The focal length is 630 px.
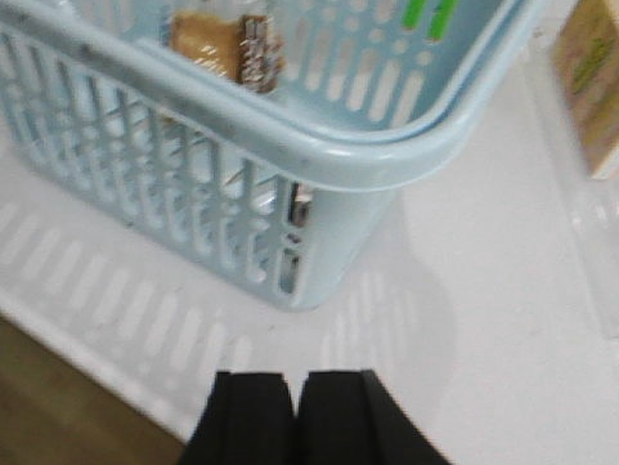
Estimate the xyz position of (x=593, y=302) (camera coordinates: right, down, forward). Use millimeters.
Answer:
(200, 49, 457)

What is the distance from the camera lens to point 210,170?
339mm

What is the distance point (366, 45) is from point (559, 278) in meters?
0.216

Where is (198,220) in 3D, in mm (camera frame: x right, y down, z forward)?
(-66, -7, 374)

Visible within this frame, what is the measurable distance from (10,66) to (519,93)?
0.421m

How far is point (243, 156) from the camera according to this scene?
0.262m

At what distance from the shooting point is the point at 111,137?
351mm

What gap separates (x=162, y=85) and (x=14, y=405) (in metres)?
1.013

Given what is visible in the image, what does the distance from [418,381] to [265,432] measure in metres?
0.322

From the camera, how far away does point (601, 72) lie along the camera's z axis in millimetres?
515

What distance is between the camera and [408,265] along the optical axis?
0.453m

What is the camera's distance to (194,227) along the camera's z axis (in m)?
0.380

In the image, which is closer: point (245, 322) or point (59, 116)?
point (59, 116)

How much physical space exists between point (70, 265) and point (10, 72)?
125 millimetres

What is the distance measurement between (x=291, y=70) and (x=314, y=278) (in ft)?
0.663

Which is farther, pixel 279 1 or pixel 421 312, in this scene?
pixel 279 1

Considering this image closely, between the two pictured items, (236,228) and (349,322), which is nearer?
(236,228)

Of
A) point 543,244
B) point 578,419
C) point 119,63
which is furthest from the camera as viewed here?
point 543,244

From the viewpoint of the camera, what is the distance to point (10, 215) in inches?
16.90

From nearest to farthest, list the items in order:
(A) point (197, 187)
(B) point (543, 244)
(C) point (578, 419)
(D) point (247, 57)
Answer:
1. (A) point (197, 187)
2. (C) point (578, 419)
3. (D) point (247, 57)
4. (B) point (543, 244)

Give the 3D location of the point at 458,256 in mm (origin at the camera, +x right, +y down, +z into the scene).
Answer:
(108, 18, 464)

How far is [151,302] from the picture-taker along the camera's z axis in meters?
0.406

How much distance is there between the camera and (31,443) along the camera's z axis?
105.5cm
